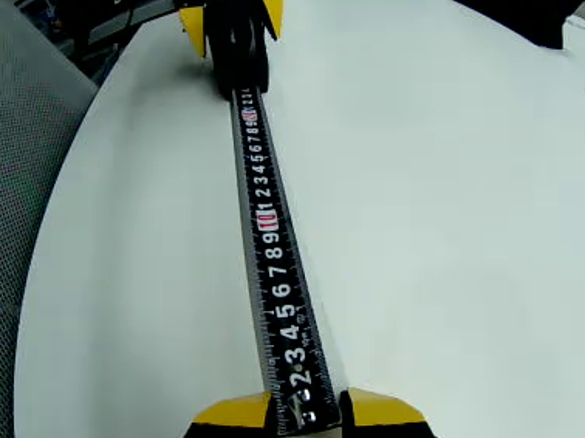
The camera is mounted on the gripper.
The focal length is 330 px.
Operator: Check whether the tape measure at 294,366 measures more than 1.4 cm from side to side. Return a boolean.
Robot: true
